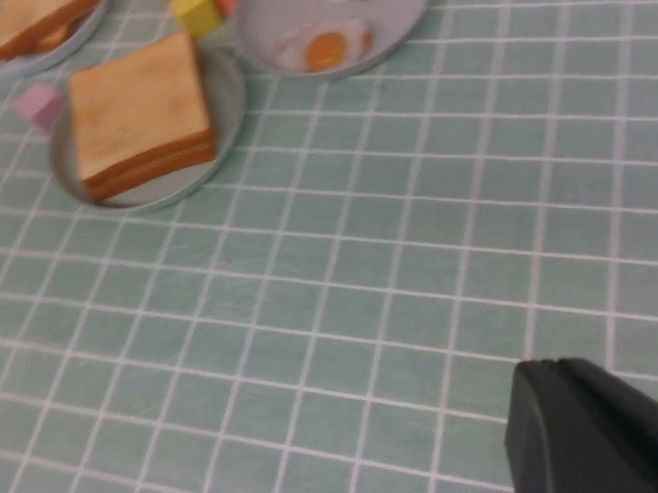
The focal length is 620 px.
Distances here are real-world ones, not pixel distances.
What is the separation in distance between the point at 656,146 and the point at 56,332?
1.570ft

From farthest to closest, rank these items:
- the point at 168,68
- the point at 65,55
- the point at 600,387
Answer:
the point at 65,55
the point at 168,68
the point at 600,387

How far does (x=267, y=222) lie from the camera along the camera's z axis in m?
0.502

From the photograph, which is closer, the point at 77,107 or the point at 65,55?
the point at 77,107

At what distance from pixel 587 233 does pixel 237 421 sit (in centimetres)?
27.5

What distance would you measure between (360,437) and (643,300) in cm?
20.3

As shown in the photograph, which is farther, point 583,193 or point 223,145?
point 223,145

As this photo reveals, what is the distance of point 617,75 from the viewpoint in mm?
496

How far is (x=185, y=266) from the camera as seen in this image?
50.0 centimetres

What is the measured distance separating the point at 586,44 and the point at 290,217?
278 millimetres

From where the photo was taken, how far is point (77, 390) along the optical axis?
0.466 m

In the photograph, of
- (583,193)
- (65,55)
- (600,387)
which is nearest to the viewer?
(600,387)

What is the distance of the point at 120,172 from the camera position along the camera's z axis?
0.521 meters

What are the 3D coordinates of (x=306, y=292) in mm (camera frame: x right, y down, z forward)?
(-17, 35, 464)

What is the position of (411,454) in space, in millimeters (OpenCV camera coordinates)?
(52, 132, 393)

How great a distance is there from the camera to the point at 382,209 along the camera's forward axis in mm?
485

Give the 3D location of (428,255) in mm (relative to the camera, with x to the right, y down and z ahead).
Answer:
(72, 6, 457)

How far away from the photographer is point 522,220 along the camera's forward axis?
455 mm

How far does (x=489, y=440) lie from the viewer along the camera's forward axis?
0.387 meters

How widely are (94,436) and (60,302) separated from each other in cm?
12.4

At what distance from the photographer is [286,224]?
1.632ft

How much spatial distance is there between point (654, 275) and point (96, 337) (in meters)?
0.406

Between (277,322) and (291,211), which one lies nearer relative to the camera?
(277,322)
